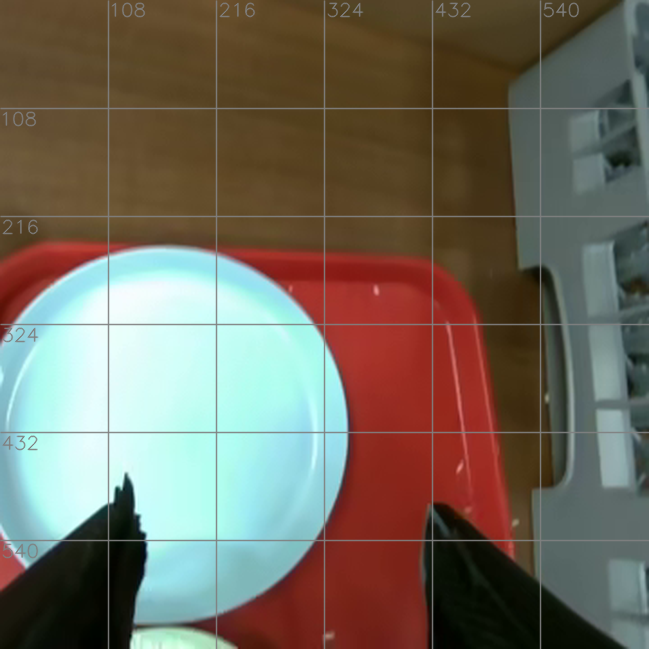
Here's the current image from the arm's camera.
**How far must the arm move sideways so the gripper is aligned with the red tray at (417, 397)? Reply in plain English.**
0.085 m right.

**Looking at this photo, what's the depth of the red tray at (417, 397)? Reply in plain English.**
I'd estimate 0.365 m.

